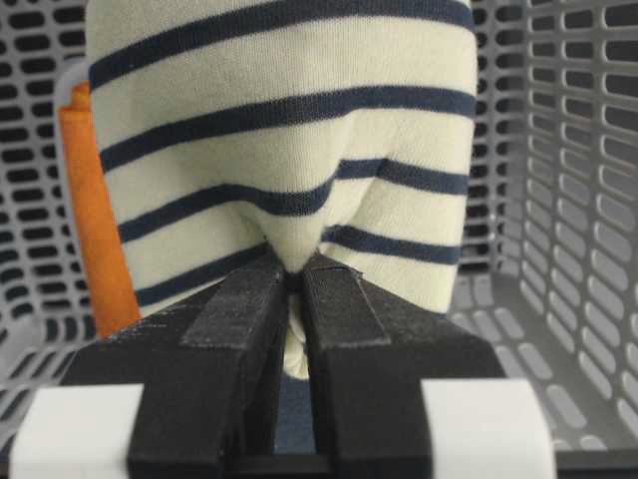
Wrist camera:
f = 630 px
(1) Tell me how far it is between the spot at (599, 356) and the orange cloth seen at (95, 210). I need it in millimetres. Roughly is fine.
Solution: 279 millimeters
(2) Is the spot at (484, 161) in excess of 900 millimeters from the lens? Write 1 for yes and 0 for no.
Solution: 0
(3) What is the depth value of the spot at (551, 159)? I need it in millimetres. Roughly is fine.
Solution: 376 millimeters
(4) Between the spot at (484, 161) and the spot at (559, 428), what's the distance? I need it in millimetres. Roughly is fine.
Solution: 174 millimeters
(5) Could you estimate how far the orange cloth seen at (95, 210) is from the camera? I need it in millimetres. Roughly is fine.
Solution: 327 millimeters
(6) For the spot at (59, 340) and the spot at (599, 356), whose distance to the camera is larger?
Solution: the spot at (59, 340)
